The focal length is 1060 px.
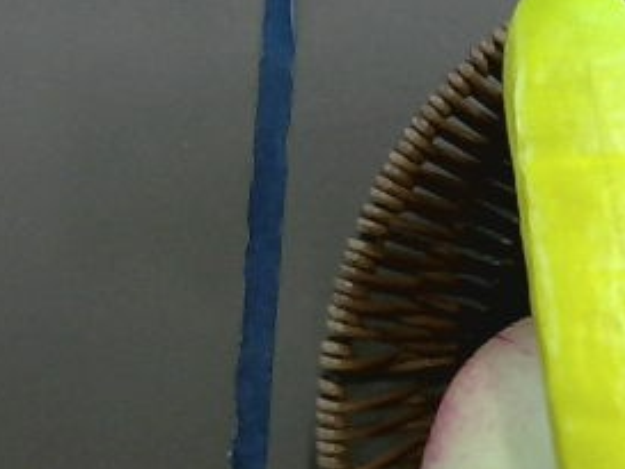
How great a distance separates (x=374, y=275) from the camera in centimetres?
25.1

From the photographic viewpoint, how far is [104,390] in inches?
12.01

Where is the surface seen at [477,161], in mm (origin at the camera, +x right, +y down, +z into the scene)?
(40, -18, 254)

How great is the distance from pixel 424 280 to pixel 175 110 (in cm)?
8.9

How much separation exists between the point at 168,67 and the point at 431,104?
89 millimetres

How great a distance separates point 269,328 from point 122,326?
4.1cm

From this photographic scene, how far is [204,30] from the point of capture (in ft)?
0.974

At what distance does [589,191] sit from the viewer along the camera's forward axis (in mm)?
183

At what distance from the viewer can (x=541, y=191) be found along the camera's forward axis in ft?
0.619

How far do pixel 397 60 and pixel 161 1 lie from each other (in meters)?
0.069

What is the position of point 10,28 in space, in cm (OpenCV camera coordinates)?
(-8.6, -5.9, 30.5)

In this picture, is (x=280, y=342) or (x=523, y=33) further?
(x=280, y=342)

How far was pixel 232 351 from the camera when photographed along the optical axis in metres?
0.299

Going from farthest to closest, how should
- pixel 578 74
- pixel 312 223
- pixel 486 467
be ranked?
pixel 312 223, pixel 486 467, pixel 578 74

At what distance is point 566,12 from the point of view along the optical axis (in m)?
0.199

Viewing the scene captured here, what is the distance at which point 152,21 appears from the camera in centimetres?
29.9

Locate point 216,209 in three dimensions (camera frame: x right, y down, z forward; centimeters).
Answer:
(-2.7, -0.7, 29.8)

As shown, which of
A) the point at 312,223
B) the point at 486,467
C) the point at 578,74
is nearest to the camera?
the point at 578,74

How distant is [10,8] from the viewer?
1.000 feet

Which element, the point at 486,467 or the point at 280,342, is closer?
the point at 486,467

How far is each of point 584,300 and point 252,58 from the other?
146 millimetres

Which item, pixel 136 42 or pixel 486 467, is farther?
pixel 136 42

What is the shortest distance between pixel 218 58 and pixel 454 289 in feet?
0.307
